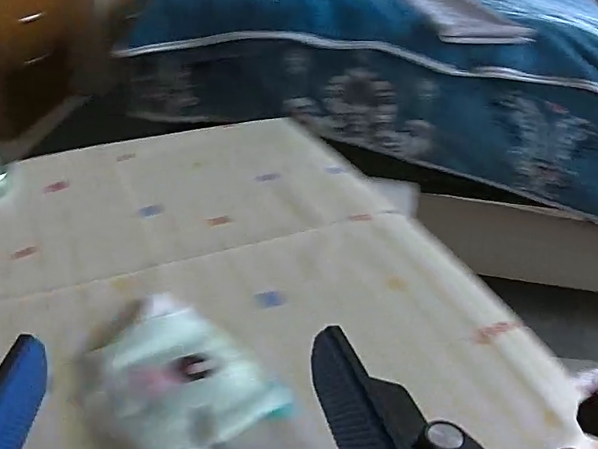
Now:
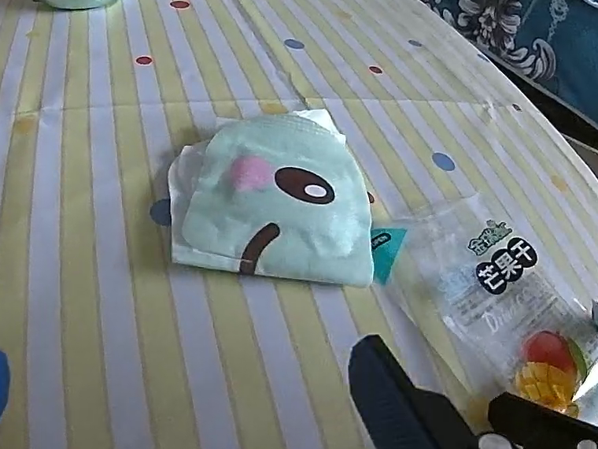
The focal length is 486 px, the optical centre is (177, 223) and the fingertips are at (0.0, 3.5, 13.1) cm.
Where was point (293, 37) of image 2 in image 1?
[148, 203]
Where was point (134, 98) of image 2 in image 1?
[14, 291]
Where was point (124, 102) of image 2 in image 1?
[12, 294]
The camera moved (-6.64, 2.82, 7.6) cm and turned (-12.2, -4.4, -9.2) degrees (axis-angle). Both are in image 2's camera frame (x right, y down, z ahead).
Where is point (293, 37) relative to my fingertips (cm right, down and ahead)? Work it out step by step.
In image 1: (148, 203)
Lens distortion: too large to triangulate
Estimated depth ≈ 32.0 cm
Right of the camera ≈ 8.2 cm
Down from the camera ≈ -13.2 cm
From the fingertips = (right, down, depth) - fingertips = (8.2, -13.2, 32.0) - (0.0, 3.5, 13.1) = (8.2, -16.7, 18.9) cm
Would the fingertips close on that exact spot? no
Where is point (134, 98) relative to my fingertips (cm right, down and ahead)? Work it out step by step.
In image 1: (14, 291)
Lens distortion: too large to triangulate
Estimated depth ≈ 25.5 cm
Right of the camera ≈ -2.4 cm
Down from the camera ≈ -6.7 cm
From the fingertips = (right, down, depth) - fingertips = (-2.4, -6.7, 25.5) - (0.0, 3.5, 13.1) = (-2.4, -10.2, 12.4) cm
Would the fingertips close on that exact spot? no
